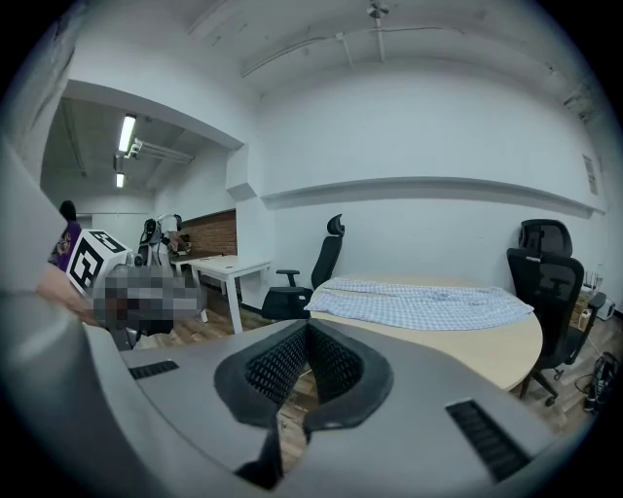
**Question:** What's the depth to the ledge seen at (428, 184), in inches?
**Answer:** 41.4 inches

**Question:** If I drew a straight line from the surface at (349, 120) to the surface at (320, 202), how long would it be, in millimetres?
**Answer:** 893 millimetres

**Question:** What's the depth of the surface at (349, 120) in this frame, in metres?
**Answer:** 1.146 metres

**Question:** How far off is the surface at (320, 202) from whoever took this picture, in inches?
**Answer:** 58.8 inches

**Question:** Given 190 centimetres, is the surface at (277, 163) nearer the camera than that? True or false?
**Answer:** True

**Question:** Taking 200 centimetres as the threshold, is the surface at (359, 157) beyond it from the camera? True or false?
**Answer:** False

